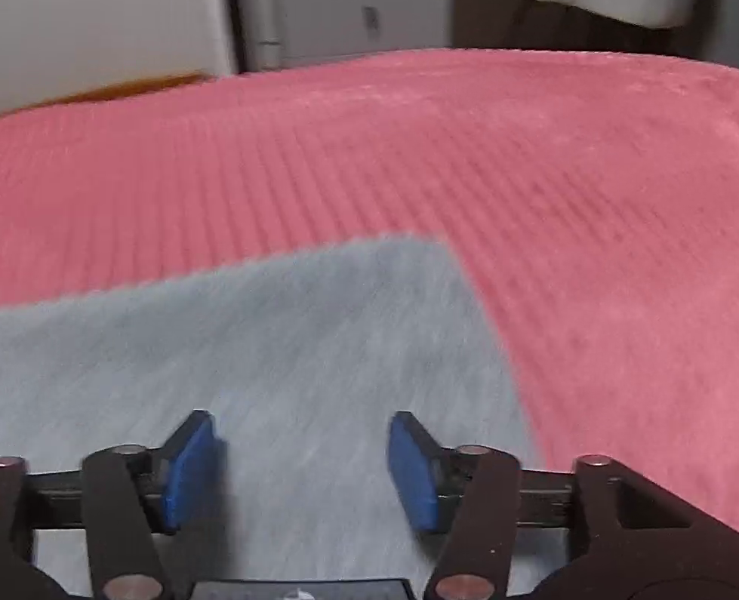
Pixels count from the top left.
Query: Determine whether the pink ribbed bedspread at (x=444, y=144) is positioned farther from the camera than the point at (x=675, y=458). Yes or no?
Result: yes
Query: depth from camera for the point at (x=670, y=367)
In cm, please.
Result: approx. 21.0 cm
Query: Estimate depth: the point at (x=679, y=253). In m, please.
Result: approx. 0.267 m
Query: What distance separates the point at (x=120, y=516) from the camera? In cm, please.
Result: approx. 7.2 cm
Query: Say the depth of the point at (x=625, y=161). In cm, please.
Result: approx. 34.0 cm
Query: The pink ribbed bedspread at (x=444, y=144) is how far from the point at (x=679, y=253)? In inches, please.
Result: approx. 6.3 in
